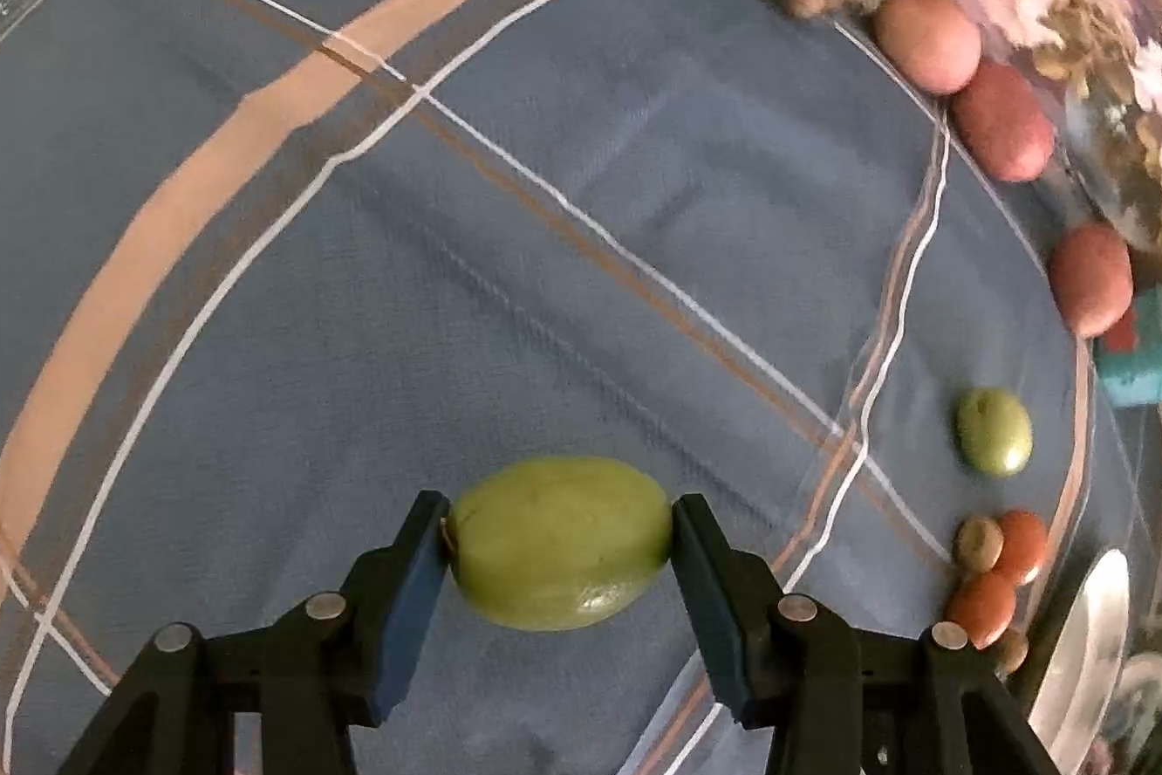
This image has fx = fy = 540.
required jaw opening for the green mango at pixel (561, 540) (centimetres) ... 5
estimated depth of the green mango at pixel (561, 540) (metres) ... 0.10
